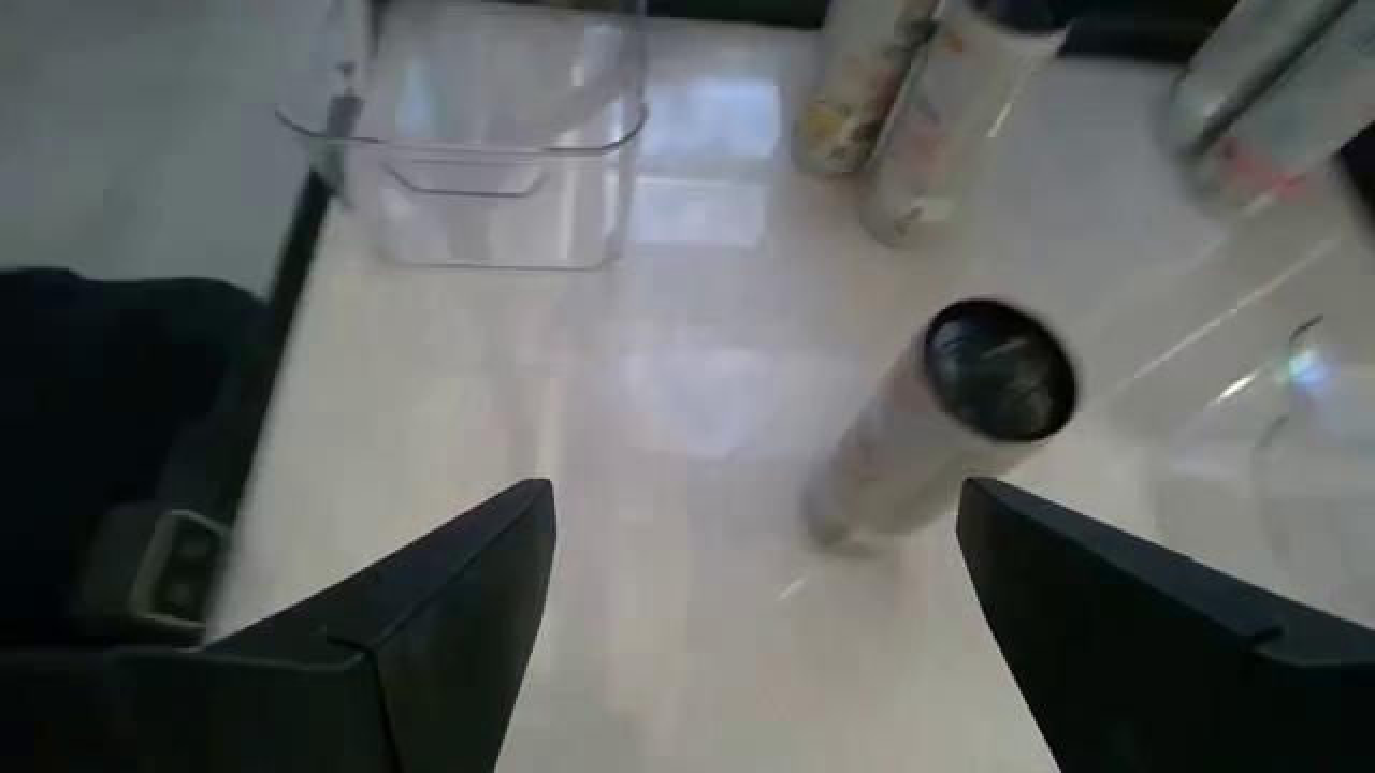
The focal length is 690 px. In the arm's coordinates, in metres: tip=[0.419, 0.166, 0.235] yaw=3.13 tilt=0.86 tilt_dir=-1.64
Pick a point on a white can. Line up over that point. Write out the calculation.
White can: pixel (980, 56)
Spot straight below the gripper: (682, 674)
Offset right in the picture ≈ 0.129 m
Offset up in the picture ≈ 0.260 m
Picture right, in the arm's axes = (cos(yaw), sin(yaw)) = (cos(3.13), sin(3.13)) = (-1.000, 0.012)
Picture up, in the arm's axes = (-sin(yaw), cos(yaw)) = (-0.012, -1.000)
Move = offset right × picture right + offset up × picture up = 0.129 × (-1.000, 0.012) + 0.260 × (-0.012, -1.000) = (-0.132, -0.258) m
New position = tip + move = (0.419, 0.166) + (-0.132, -0.258) = (0.287, -0.092) m
Length of the move = √((-0.132)² + (-0.258)²) = 0.290 m
Lined up to begin with (within 0.02 m)? 0.290 ≥ 0.02, so no
